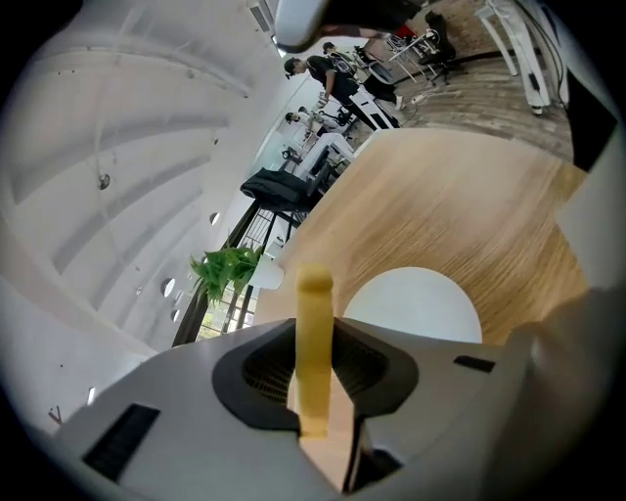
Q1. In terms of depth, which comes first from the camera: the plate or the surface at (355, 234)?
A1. The plate.

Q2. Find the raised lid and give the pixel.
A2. I can't tell, because I don't see any raised lid.

